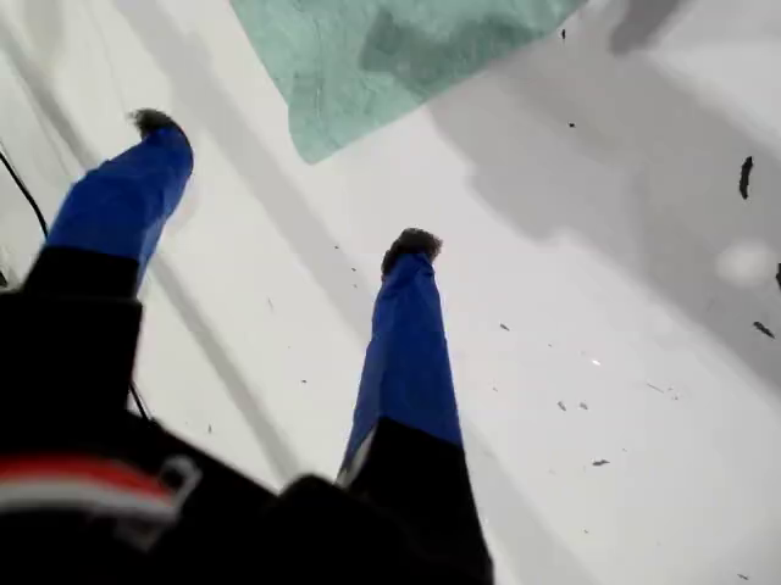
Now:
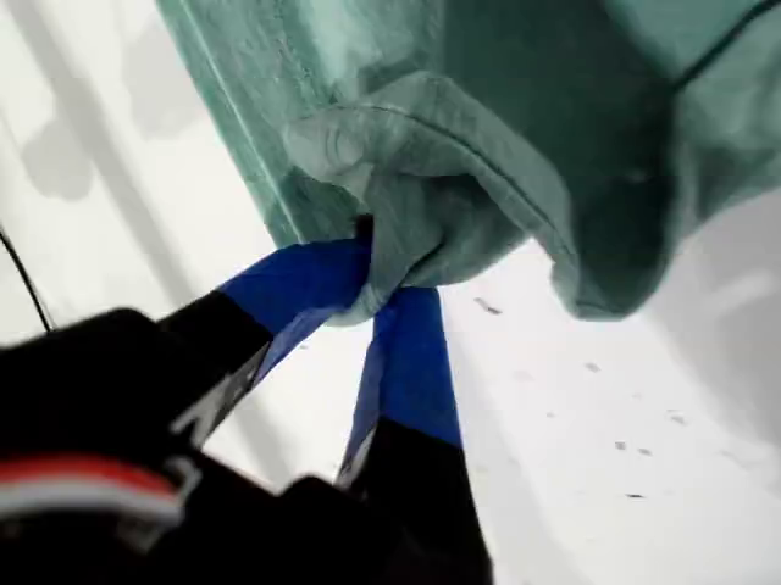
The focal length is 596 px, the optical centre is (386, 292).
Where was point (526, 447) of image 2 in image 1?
[521, 456]
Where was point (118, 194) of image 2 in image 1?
[162, 269]
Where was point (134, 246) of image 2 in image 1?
[181, 316]
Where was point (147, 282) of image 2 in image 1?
[196, 350]
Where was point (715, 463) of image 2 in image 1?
[707, 432]
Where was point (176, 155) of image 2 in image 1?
[190, 219]
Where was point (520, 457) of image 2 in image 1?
[520, 470]
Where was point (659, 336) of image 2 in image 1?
[587, 282]
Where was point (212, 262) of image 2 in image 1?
[234, 315]
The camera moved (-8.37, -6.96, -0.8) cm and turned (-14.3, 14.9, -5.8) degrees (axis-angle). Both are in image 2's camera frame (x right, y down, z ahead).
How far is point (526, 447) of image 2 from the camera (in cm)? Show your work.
Match in image 1: (521, 456)
Lens distortion: small
Corrected for the turn = (521, 456) rotated by (14.3, -14.9, 5.8) degrees = (352, 305)
Shift in x = 352 − 526 = -174 px
Pixels from centre = 352 − 386 = -34 px
Depth = (focal length × move right − pixels from centre × move ahead) ÷ shift = (596 × (-8.37) − (-34) × (-0.8)) ÷ (-174) = (-4988.52 − 27.2) ÷ (-174) = -5015.72 ÷ (-174) = 28.8 cm
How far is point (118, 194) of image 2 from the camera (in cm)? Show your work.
Match in image 1: (162, 269)
Lens distortion: small
Corrected for the turn = (162, 269) rotated by (14.3, -14.9, 5.8) degrees = (-45, 62)
Shift in x = -45 − 118 = -163 px
Pixels from centre = -45 − 386 = -431 px
Depth = (focal length × move right − pixels from centre × move ahead) ÷ shift = (596 × (-8.37) − (-431) × (-0.8)) ÷ (-163) = (-4988.52 − 344.8) ÷ (-163) = -5333.32 ÷ (-163) = 32.7 cm
